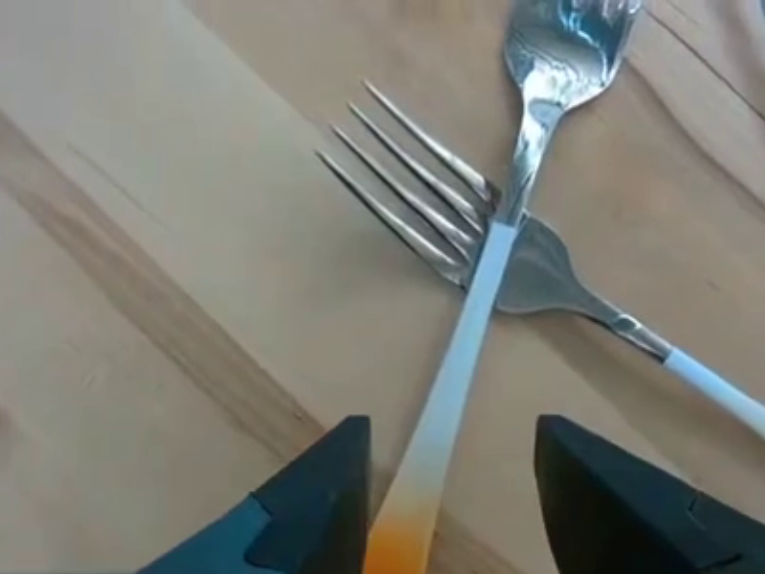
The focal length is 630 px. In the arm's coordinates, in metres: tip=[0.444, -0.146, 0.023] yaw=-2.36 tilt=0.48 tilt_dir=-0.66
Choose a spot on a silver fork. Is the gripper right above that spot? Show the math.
Silver fork: pixel (470, 315)
Going straight down, the gripper lands at: (464, 446)
Error right in the picture ≈ 0.002 m
Error up in the picture ≈ 0.028 m
Picture right, in the arm's axes = (cos(yaw), sin(yaw)) = (cos(-2.36), sin(-2.36)) = (-0.710, -0.704)
Picture up, in the arm's axes = (-sin(yaw), cos(yaw)) = (0.704, -0.710)
Move = error right × picture right + error up × picture up = 0.002 × (-0.710, -0.704) + 0.028 × (0.704, -0.710) = (0.018, -0.021) m
Goal = tip + move = (0.444, -0.146) + (0.018, -0.021) = (0.462, -0.167) m
Length of the move = √(0.018² + (-0.021)²) = 0.028 m
Lined up (within 0.02 m)? 0.028 ≥ 0.02, so no
